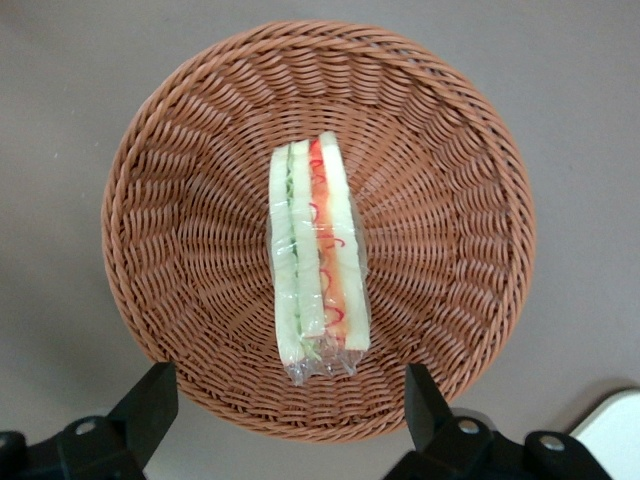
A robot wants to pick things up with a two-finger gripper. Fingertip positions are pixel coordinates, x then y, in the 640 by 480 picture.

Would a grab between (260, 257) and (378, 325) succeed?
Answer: No

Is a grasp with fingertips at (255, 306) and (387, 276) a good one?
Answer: Yes

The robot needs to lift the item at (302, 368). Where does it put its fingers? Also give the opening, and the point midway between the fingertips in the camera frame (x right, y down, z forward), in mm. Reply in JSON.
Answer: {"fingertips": [[254, 283], [385, 266]], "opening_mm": 74, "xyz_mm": [-2, 17, 217]}

